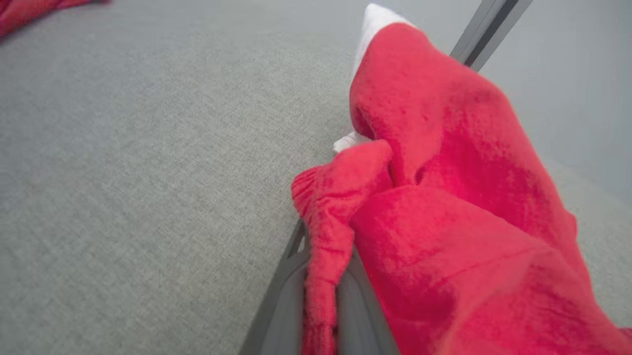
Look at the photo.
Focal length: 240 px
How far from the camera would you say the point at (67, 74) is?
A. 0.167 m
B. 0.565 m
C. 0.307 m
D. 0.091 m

A.

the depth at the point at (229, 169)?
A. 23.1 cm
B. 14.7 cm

B.

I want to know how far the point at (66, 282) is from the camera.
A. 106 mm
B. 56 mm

A.

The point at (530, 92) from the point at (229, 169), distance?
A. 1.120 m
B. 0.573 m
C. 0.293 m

B.

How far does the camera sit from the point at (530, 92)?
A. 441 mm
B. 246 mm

A.

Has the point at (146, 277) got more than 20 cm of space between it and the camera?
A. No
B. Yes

A.

